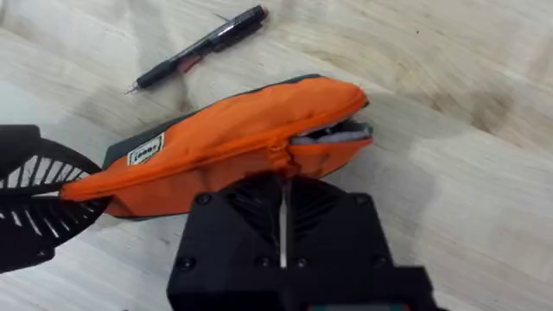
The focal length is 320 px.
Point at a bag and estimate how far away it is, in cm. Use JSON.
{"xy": [233, 142], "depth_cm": 20.0}
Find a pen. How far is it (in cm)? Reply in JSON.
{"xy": [199, 47], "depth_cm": 27.2}
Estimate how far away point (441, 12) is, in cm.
25.4
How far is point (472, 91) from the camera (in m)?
0.257
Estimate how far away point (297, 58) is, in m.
0.270
